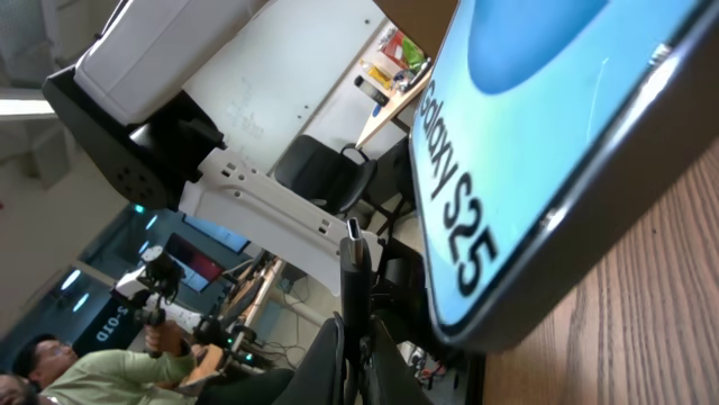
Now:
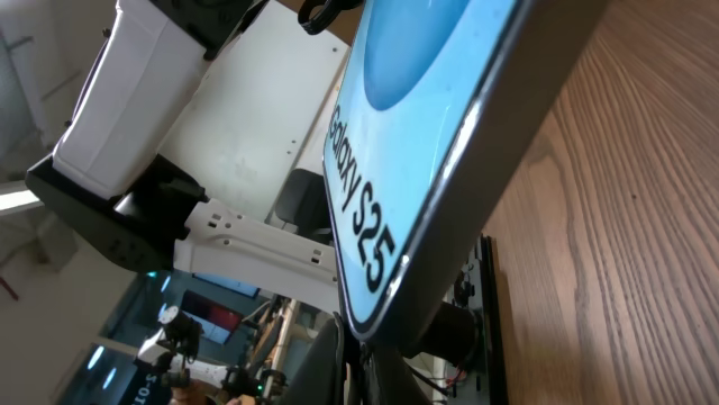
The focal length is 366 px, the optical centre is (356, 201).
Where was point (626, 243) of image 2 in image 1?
[635, 276]
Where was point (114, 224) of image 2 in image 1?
[126, 152]
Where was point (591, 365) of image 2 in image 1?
[574, 386]
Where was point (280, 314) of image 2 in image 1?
[261, 274]
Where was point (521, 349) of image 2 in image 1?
[505, 357]
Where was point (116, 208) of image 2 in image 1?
[131, 136]
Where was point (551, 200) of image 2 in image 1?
hidden
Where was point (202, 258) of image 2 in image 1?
[210, 205]
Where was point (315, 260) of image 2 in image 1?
[322, 230]
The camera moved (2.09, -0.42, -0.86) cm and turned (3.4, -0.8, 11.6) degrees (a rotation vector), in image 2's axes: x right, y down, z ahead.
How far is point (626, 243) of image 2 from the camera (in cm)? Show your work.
Same point in image 1: (635, 276)
Lens distortion: small
Without the rotation = (635, 276) rotated by (-3.4, 0.8, -11.6) degrees = (658, 240)
Parallax in x = 658 - 626 = 32 px
Pixels from centre = 658 - 356 = 302 px
Depth = (focal length * move right - pixels from centre * move ahead) / parallax = (366 * 2.09 - 302 * (-0.86)) / 32 = (764.94 - (-259.72)) / 32 = 1024.66 / 32 = 32.0 cm
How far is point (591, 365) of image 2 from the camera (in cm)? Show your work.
Same point in image 1: (574, 386)
Lens distortion: small
Without the rotation = (574, 386) rotated by (-3.4, 0.8, -11.6) degrees = (624, 365)
Parallax in x = 624 - 591 = 33 px
Pixels from centre = 624 - 356 = 268 px
Depth = (focal length * move right - pixels from centre * move ahead) / parallax = (366 * 2.09 - 268 * (-0.86)) / 33 = (764.94 - (-230.48)) / 33 = 995.42 / 33 = 30.2 cm
